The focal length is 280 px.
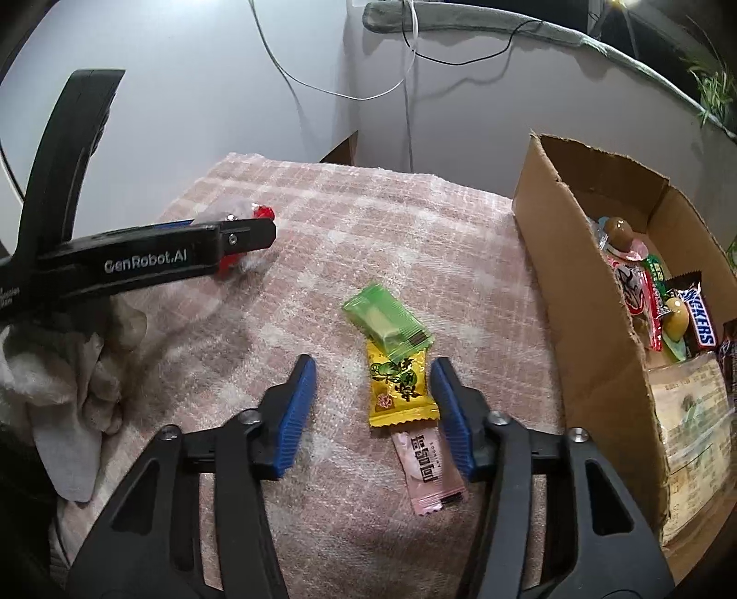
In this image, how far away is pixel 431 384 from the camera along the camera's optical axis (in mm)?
112

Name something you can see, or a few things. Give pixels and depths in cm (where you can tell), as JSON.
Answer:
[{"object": "cardboard box", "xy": [584, 313], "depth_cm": 9.2}, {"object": "crumpled white cloth", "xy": [69, 382]}, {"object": "green packet", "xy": [384, 320], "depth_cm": 13.7}, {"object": "yellow candy packet", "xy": [398, 384], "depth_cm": 11.3}, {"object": "pink packet", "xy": [431, 465], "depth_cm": 9.7}]

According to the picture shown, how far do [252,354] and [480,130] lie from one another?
59.6 cm

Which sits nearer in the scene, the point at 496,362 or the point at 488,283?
the point at 496,362

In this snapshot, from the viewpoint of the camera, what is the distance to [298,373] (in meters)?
0.101

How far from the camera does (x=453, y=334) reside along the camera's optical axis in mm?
136

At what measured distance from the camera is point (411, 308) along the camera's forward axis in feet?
0.482

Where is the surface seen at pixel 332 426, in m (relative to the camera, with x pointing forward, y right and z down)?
(0.113, -0.017, 0.059)

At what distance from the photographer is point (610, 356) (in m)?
0.071

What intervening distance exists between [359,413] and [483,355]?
2.54 inches

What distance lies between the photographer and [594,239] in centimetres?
8.3

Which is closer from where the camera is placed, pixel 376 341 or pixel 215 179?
pixel 376 341

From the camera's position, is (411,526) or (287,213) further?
(287,213)

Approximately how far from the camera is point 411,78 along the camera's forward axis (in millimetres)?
468

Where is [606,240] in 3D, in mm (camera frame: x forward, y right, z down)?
(154, 175, -38)

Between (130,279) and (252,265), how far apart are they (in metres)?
0.097

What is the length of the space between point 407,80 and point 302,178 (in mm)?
445

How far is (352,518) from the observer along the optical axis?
0.087 metres
